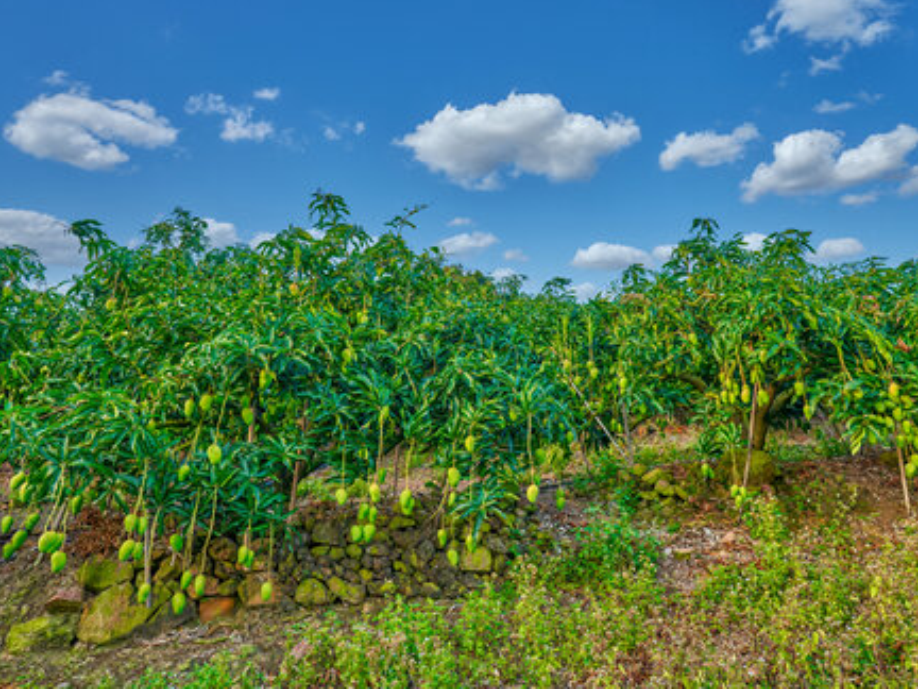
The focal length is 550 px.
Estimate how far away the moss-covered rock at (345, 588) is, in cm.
409.4
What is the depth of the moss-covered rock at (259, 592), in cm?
401.6
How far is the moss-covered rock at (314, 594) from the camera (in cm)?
404.7
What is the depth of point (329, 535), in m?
4.395
